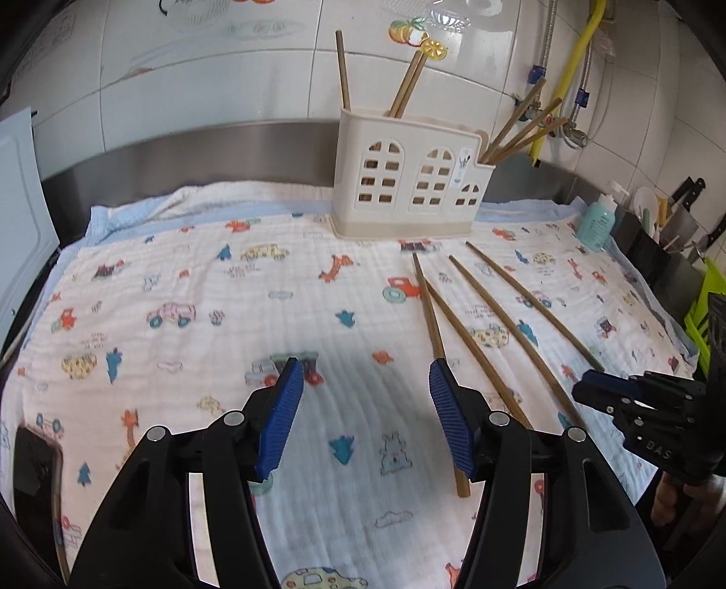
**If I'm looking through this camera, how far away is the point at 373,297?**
Depth: 25.0 centimetres.

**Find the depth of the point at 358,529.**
I'd say 11.3 centimetres.

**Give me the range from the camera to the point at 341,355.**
Estimated at 20.1 centimetres.

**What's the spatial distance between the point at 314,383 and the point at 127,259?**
Just about 27.0 centimetres.

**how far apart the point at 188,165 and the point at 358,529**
43.4 centimetres or so.

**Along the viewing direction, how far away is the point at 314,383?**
I'd estimate 18.1 centimetres.

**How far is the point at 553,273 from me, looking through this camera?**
About 33.3 centimetres.

